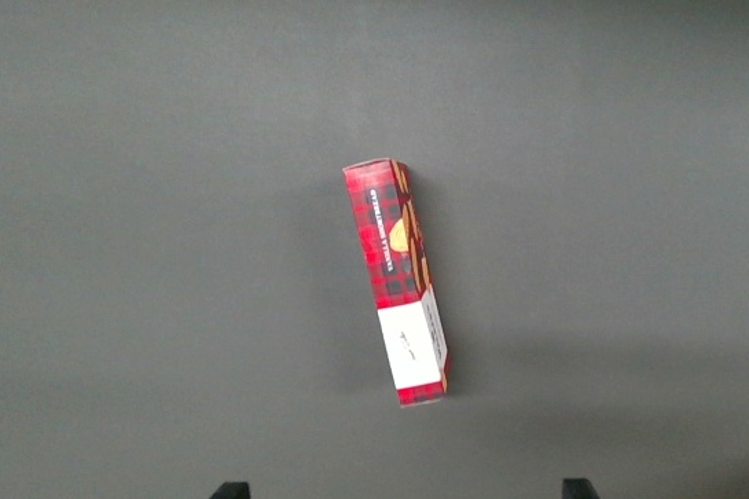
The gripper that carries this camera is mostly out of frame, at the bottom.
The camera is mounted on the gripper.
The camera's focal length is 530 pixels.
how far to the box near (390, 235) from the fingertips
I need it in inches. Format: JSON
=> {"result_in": 12}
